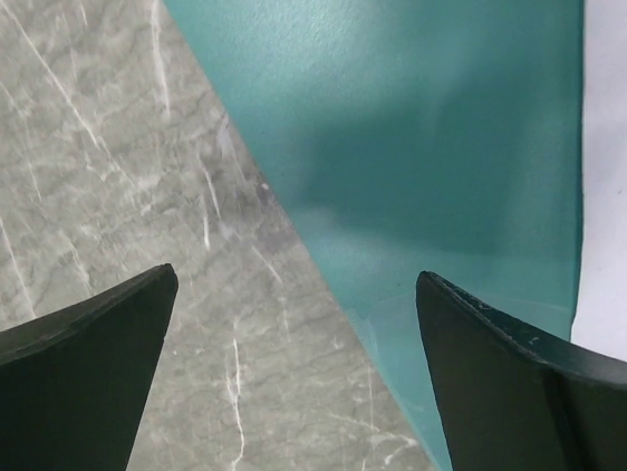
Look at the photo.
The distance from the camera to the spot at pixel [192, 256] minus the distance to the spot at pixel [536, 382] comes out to 0.117 metres.
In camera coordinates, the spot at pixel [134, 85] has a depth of 0.158 metres.
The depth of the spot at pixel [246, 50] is 0.146 metres.
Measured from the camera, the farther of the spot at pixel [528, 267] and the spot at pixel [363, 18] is the spot at pixel [528, 267].
